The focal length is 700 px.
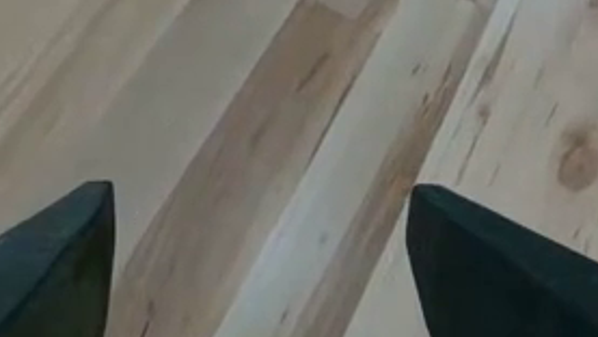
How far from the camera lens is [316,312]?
0.297m

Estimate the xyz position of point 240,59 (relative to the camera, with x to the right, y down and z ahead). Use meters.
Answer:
(-0.029, -0.052, 0.331)

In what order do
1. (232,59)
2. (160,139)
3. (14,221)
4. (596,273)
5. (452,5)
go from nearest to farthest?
(596,273) → (14,221) → (160,139) → (232,59) → (452,5)

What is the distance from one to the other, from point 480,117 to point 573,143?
48 mm

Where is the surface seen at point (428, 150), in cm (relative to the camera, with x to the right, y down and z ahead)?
(5.9, -0.9, 33.8)

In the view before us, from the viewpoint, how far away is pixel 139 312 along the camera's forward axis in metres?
0.279

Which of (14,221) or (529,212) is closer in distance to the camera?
(14,221)

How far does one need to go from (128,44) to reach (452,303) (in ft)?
0.840

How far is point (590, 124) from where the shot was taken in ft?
1.202

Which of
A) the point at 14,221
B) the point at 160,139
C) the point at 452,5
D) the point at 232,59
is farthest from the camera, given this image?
the point at 452,5

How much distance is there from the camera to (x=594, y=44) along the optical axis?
0.388 m

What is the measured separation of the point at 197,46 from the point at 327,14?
0.230ft

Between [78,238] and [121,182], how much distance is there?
0.719ft

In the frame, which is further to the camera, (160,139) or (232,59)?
(232,59)

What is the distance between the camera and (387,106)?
1.119ft

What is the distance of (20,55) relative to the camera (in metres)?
0.303

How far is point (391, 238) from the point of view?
12.47 inches

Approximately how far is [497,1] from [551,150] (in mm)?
87

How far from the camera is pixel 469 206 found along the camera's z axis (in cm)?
10.2

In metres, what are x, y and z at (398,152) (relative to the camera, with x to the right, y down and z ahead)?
(0.045, -0.008, 0.334)

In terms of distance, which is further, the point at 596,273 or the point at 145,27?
the point at 145,27

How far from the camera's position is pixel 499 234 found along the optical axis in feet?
0.300

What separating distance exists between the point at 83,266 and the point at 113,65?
0.799 ft
